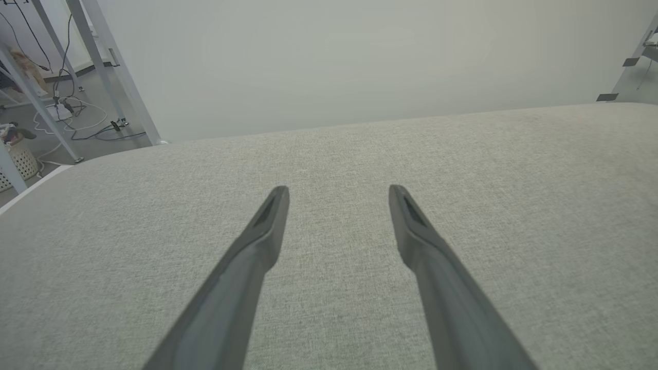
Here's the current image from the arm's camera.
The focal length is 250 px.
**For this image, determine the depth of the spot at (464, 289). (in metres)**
0.060 metres

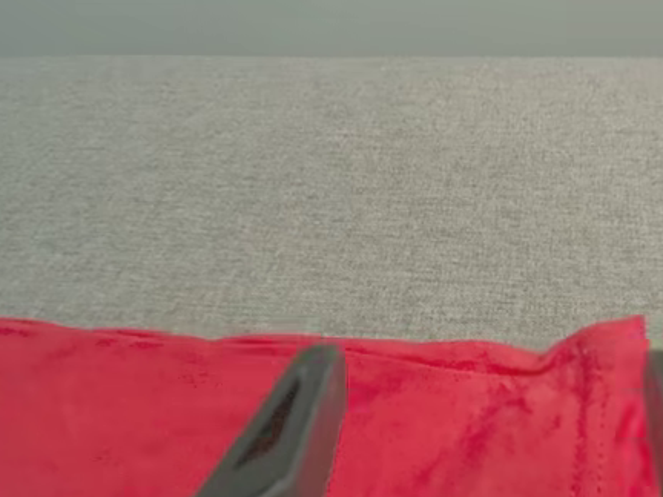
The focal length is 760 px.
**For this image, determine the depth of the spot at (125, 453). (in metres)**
0.181 metres

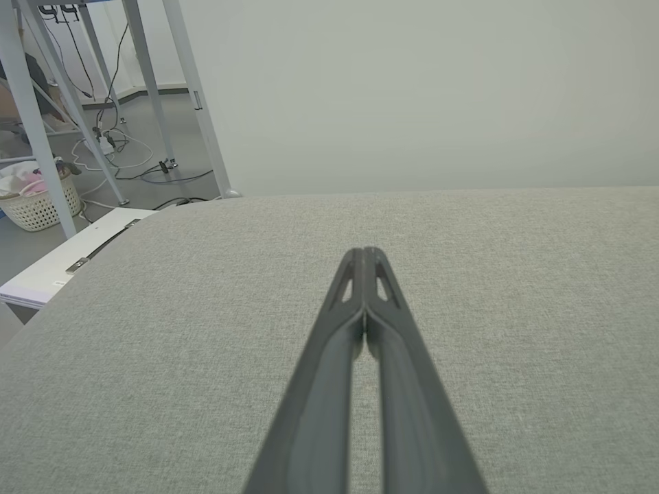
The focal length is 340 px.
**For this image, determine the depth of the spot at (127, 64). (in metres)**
2.567 metres

